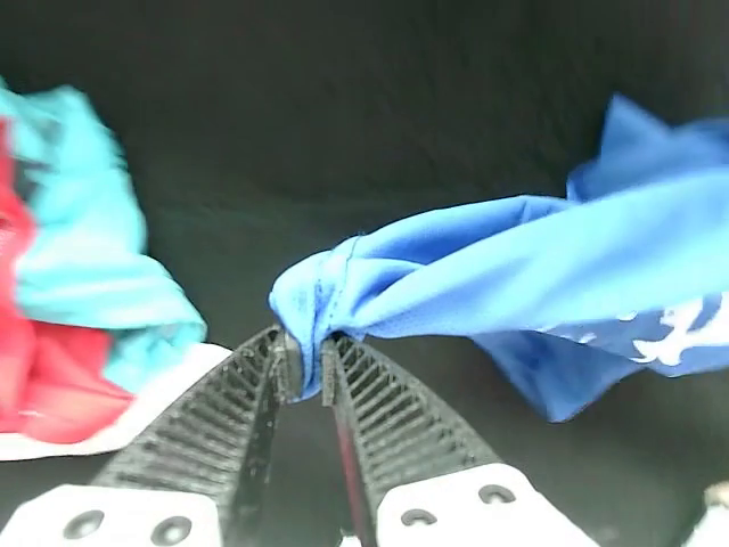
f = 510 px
- i need the depth for the spot at [410, 51]
Use inches.
- 12.5 inches.
- Length of the straight line joining the spot at [414, 112] and the spot at [262, 402]? Use inches.
- 9.9 inches.
- How far off is the spot at [449, 149] from whoever took this picture? Use inches.
- 12.4 inches.
- Guess how far the spot at [414, 112] is from the lens. Use inches.
- 12.5 inches.
- Compute the depth of the spot at [206, 131] in camera coordinates. Use inches.
- 13.2 inches.
- Tell which is farther away: the spot at [262, 402] or the spot at [279, 331].
- The spot at [279, 331].
